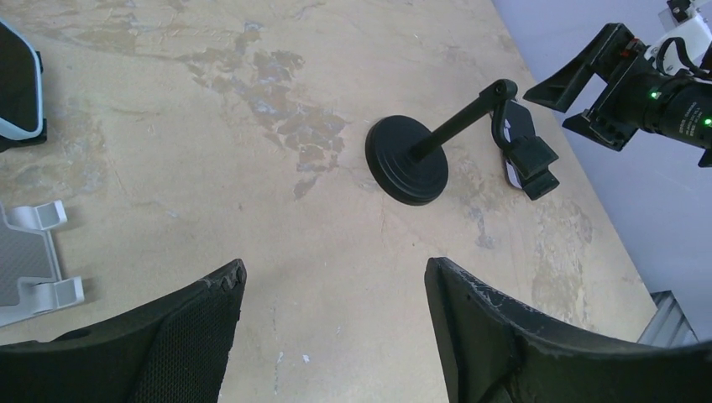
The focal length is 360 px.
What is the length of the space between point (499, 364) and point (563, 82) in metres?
0.441

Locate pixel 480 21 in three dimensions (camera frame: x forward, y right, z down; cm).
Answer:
(66.7, 22.2, -34.2)

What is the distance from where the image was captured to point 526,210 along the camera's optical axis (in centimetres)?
52.7

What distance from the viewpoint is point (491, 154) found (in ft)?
1.742

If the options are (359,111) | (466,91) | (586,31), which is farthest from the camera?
(586,31)

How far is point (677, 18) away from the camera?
1.242 ft

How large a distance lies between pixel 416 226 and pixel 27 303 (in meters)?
0.323

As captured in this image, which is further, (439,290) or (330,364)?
(330,364)

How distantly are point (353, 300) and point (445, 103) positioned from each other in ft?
1.057

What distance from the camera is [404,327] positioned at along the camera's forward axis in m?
0.351

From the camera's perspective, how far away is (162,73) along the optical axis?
0.314 meters

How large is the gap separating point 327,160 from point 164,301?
28.3cm

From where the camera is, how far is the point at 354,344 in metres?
0.319

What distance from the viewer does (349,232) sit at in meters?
0.357

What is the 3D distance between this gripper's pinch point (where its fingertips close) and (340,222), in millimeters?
207

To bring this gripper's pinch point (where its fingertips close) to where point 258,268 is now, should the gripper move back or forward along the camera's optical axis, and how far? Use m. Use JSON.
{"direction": "forward", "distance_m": 0.150}

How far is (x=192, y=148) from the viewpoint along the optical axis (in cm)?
30.5

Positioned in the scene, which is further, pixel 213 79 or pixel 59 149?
pixel 213 79

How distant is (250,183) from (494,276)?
308mm

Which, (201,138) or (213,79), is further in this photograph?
(213,79)

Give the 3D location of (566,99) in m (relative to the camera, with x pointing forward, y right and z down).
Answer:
(0.415, 0.238, -0.122)

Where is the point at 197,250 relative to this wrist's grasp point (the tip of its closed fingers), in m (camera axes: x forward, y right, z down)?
(0.131, -0.119, 0.010)

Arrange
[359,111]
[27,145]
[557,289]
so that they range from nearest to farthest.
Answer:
[27,145]
[359,111]
[557,289]

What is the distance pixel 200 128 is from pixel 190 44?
9.1cm

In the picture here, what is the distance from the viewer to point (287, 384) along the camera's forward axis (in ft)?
0.915

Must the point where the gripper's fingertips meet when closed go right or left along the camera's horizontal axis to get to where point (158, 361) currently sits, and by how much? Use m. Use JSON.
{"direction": "left", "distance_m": 0.041}

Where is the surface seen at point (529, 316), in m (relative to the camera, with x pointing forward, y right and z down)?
(0.089, 0.042, 0.027)
